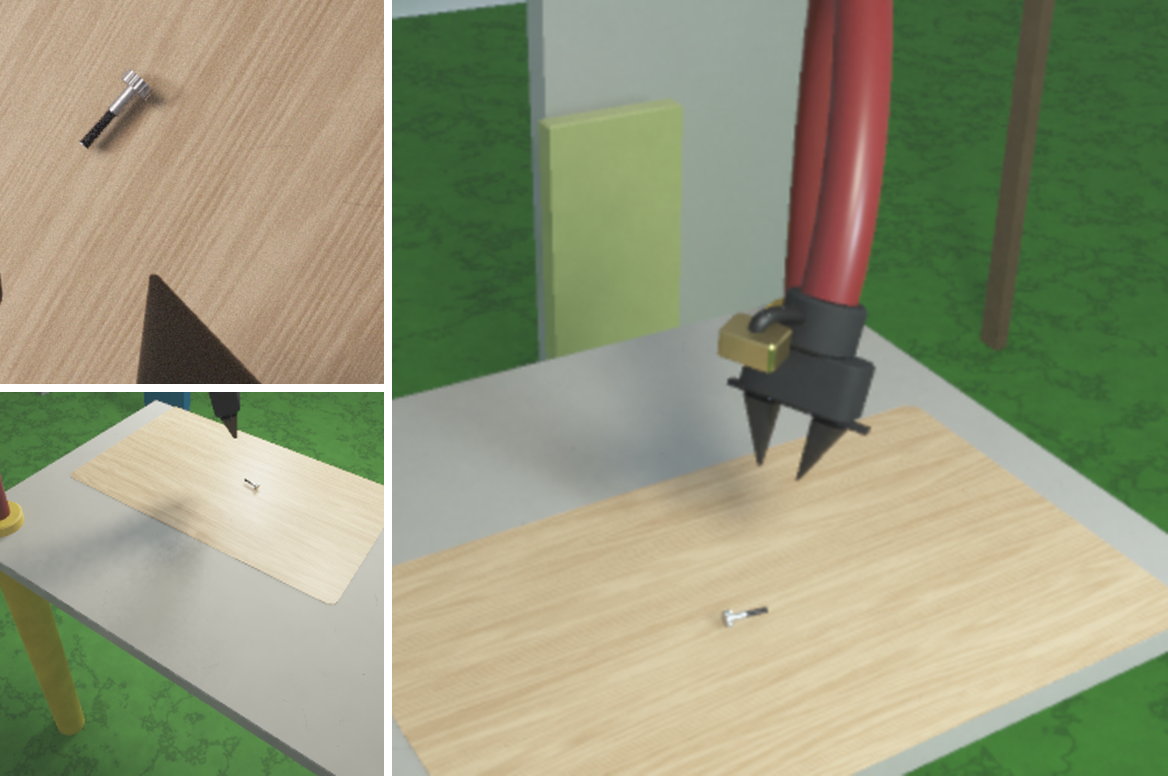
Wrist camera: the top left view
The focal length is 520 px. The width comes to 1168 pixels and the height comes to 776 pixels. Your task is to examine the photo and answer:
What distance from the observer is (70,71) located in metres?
0.225

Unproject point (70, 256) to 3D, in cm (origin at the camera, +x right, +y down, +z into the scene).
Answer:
(-5.4, 2.8, 23.1)

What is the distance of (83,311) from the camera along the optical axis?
234mm

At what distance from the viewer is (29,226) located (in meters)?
0.228

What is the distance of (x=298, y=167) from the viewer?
238 mm

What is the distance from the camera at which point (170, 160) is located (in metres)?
0.232

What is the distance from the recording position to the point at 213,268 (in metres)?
0.238

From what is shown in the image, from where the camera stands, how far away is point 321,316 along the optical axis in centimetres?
24.5

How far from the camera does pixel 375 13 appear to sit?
0.775 feet

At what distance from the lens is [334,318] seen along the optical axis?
0.245 metres
